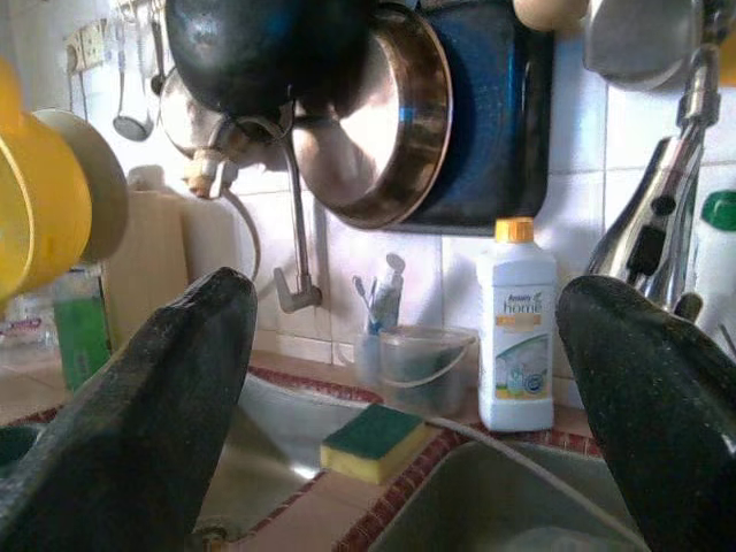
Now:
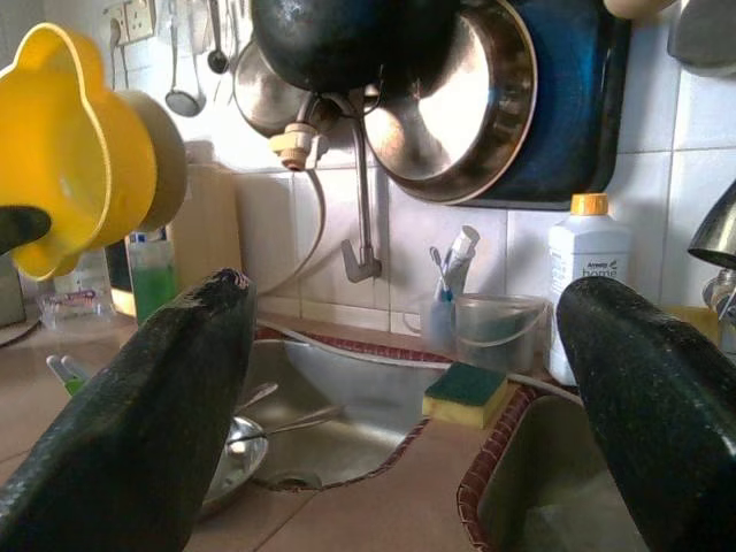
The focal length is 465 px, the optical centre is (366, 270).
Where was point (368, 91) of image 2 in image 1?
[296, 112]
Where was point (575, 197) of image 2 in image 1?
[498, 222]
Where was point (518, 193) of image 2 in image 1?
[443, 218]
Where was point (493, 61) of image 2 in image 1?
[403, 79]
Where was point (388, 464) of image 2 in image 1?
[257, 528]
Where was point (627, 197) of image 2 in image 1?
[561, 220]
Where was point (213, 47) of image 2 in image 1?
[157, 71]
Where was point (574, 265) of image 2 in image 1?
[494, 298]
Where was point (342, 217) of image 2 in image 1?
[283, 243]
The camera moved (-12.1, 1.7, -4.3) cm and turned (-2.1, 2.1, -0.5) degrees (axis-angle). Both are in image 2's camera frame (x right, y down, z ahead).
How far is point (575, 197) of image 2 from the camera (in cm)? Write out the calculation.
Same point in image 1: (498, 222)
Lens distortion: small
With the camera's turn undone = (498, 222) rotated by (2.1, -2.1, 0.5) degrees = (481, 206)
Disparity in x = 481 − 575 = -94 px
Pixels from centre = 481 − 366 = 115 px
Depth = (focal length × move right − pixels from centre × move ahead) / disparity = (465 × (-12.1) − 115 × (-4.3)) / (-94) = (-5626.5 − (-494.5)) / (-94) = -5132 / (-94) = 54.6 cm
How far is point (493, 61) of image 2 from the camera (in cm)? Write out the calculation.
Same point in image 1: (403, 79)
Lens distortion: small
With the camera's turn undone = (403, 79) rotated by (2.1, -2.1, 0.5) degrees = (388, 60)
Disparity in x = 388 − 493 = -105 px
Pixels from centre = 388 − 366 = 22 px
Depth = (focal length × move right − pixels from centre × move ahead) / disparity = (465 × (-12.1) − 22 × (-4.3)) / (-105) = (-5626.5 − (-94.6)) / (-105) = -5531.9 / (-105) = 52.7 cm
